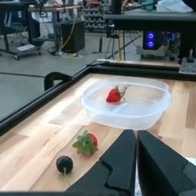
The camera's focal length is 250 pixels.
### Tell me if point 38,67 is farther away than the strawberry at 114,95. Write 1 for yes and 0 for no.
1

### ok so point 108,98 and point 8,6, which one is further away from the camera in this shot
point 8,6

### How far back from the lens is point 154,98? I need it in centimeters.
57.8

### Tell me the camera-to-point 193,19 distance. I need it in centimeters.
88.7

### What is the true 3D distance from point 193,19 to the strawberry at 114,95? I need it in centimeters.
52.9

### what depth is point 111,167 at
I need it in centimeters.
7.0

